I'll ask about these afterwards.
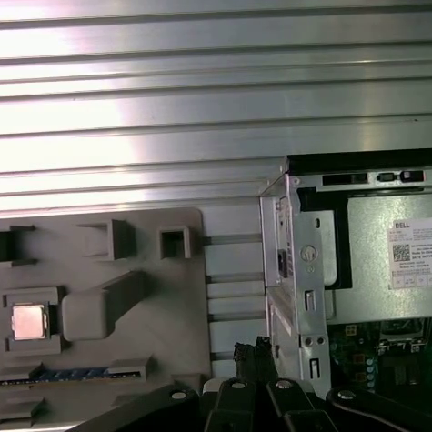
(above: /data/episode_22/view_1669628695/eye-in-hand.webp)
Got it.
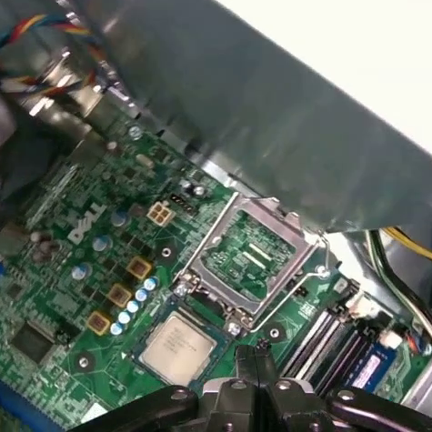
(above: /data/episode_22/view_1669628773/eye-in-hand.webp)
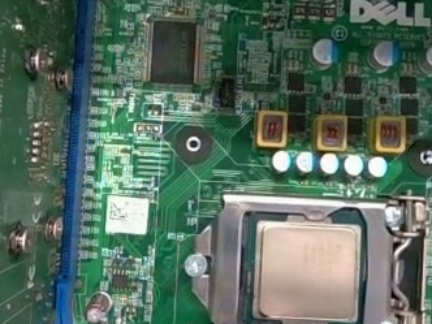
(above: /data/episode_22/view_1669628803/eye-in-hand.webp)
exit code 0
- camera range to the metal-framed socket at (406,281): 162 millimetres.
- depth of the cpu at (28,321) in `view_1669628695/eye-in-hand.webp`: 350 millimetres.
